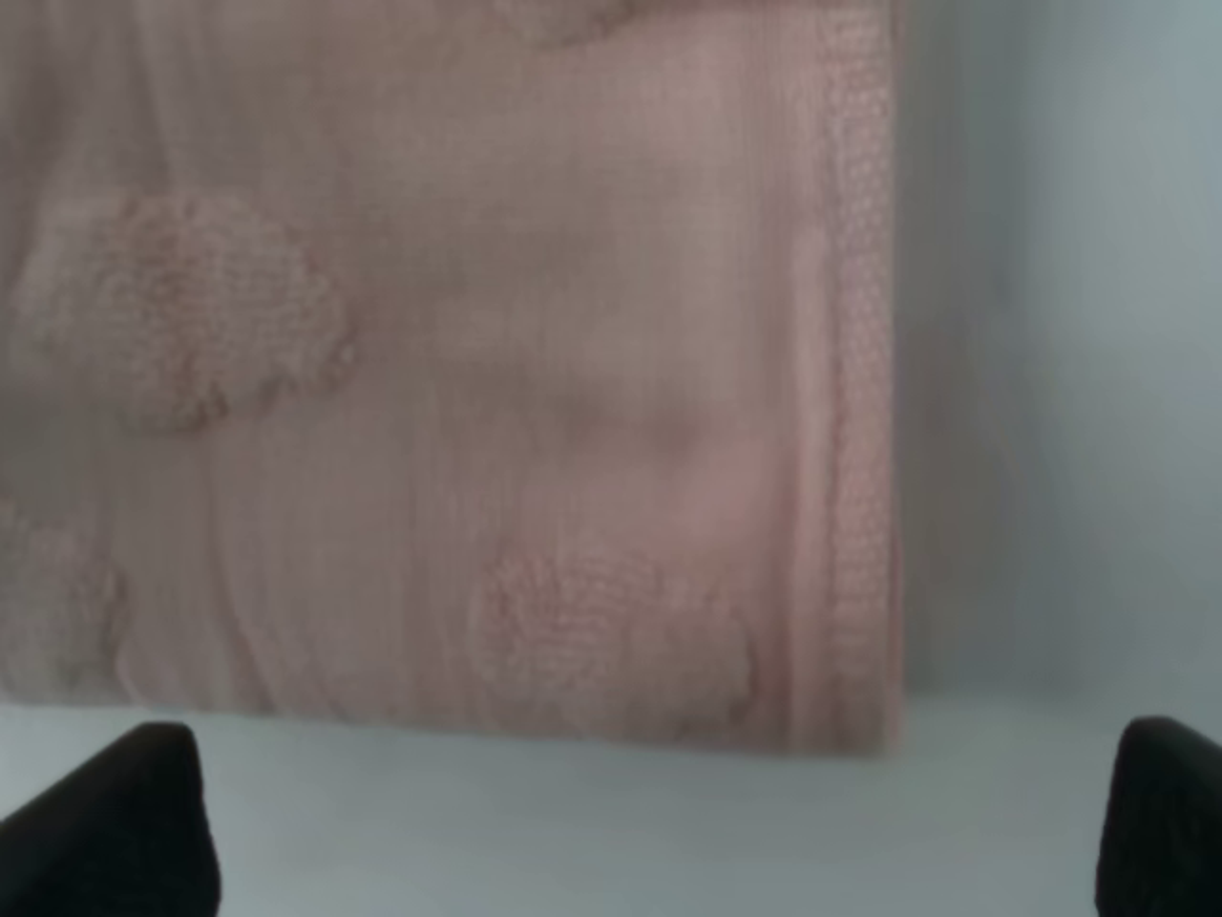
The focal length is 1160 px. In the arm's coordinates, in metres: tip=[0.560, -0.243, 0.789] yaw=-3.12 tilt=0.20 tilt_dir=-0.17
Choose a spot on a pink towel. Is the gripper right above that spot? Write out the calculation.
Pink towel: at (447, 363)
Going straight down, the gripper lands at: (680, 590)
Gap right in the picture ≈ -0.032 m
Gap up in the picture ≈ 0.028 m
Picture right, in the arm's axes = (cos(yaw), sin(yaw)) = (cos(-3.12), sin(-3.12)) = (-1.000, -0.022)
Picture up, in the arm's axes = (-sin(yaw), cos(yaw)) = (0.022, -1.000)
Move = gap right · picture right + gap up · picture up = -0.032 · (-1.000, -0.022) + 0.028 · (0.022, -1.000) = (0.033, -0.027) m
Target = tip + move = (0.560, -0.243) + (0.033, -0.027) = (0.593, -0.270) m
Length of the move = √(0.033² + (-0.027)²) = 0.043 m
Lined up (within 0.02 m)? 0.043 ≥ 0.02, so no
